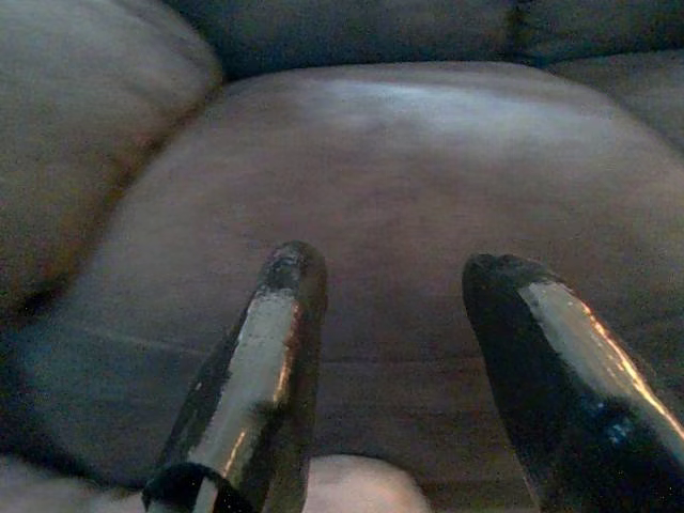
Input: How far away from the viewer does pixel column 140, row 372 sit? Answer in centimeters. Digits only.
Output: 26.9
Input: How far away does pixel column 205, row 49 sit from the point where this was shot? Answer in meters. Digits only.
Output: 0.593
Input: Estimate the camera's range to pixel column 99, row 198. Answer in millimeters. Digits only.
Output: 302
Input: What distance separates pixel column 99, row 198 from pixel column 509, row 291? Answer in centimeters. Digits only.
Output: 30.5
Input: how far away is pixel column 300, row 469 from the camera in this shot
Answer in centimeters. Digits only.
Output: 6.4
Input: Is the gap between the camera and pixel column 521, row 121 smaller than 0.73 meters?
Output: Yes.
